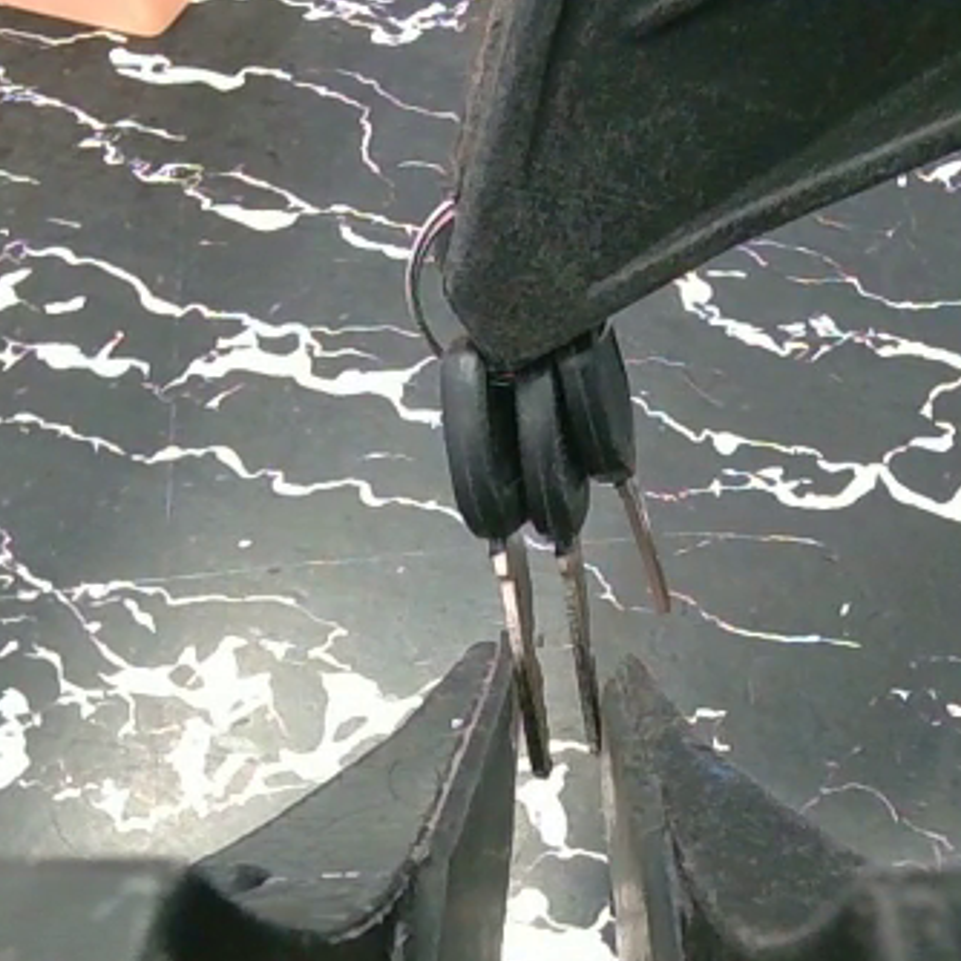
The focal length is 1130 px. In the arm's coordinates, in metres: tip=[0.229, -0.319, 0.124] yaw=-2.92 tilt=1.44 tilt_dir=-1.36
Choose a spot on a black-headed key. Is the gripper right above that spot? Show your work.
Black-headed key: at (479, 404)
Spot straight below the gripper: (548, 909)
Error right in the image: about -0.009 m
Error up in the image: about 0.011 m
Image right, in the arm's axes = (cos(yaw), sin(yaw)) = (cos(-2.92), sin(-2.92)) = (-0.976, -0.220)
Image up, in the arm's axes = (-sin(yaw), cos(yaw)) = (0.220, -0.976)
Move = error right * image right + error up * image up = -0.009 * (-0.976, -0.220) + 0.011 * (0.220, -0.976) = (0.011, -0.009) m
New position = tip + move = (0.229, -0.319) + (0.011, -0.009) = (0.240, -0.328) m
Length of the move = sqrt(0.011^2 + (-0.009)^2) = 0.014 m
Lined up (within 0.02 m)? 0.014 < 0.02, so yes
